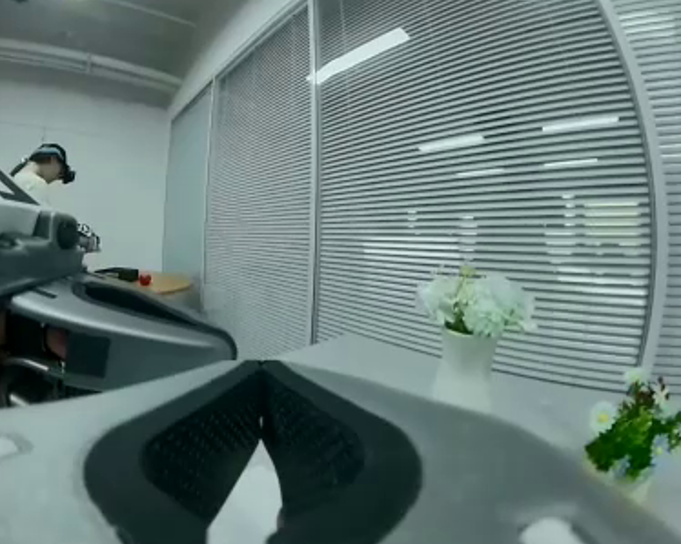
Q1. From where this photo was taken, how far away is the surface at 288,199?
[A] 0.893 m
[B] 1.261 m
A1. [B] 1.261 m

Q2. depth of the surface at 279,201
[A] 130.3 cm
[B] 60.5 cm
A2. [A] 130.3 cm

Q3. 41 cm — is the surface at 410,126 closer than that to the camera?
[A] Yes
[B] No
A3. [B] No

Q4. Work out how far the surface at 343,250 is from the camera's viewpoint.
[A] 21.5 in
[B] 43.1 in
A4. [B] 43.1 in

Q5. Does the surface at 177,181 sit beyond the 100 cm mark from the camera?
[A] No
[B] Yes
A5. [B] Yes

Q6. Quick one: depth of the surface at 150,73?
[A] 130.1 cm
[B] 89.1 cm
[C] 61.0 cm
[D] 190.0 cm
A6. [D] 190.0 cm

